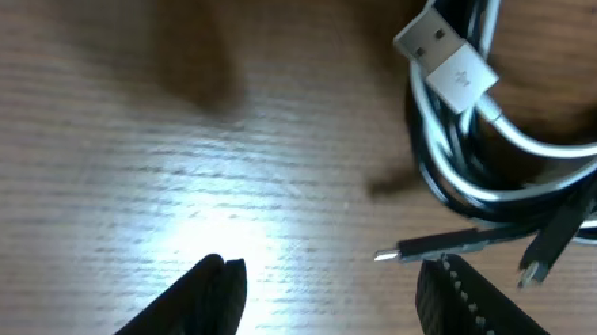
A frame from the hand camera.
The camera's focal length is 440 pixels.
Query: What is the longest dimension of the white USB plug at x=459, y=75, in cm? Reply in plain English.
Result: A ruler laid along the white USB plug at x=459, y=75 would read about 2.6 centimeters.
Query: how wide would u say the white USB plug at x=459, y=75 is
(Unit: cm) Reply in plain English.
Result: To grasp the white USB plug at x=459, y=75, the gripper must open about 1.4 centimeters.
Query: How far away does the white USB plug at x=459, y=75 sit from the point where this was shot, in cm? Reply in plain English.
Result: The camera is separated from the white USB plug at x=459, y=75 by 11.0 centimeters.
